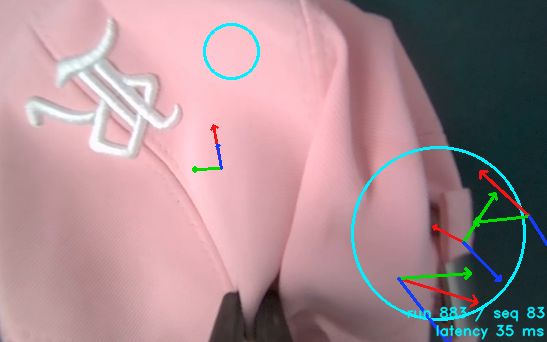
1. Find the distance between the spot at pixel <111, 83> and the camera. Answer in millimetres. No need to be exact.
Approximately 102 mm.
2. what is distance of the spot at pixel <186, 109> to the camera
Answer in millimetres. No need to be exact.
Approximately 101 mm.
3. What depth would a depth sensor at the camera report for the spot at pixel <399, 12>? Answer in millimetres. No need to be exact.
Approximately 125 mm.
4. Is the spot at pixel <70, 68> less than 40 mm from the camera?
No.
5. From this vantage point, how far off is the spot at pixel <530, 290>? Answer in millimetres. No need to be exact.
Approximately 122 mm.
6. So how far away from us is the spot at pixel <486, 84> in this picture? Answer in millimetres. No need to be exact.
Approximately 122 mm.
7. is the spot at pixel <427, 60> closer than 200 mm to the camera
Yes.
